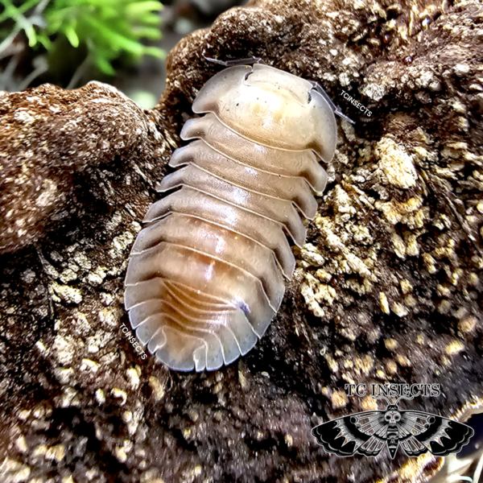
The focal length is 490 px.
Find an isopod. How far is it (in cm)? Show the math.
Location: (229, 216)
Edges: (171, 366), (284, 72)
Span in the image = √((284 - 171)² + (366 - 72)²) = 315 px
True span ≈ 1.5 cm
Depth = focal length × true span / span in the image = 490 × 1.5 / 315 = 2.3 cm
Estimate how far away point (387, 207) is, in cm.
2.2
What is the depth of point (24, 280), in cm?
2.1
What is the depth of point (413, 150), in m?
0.02
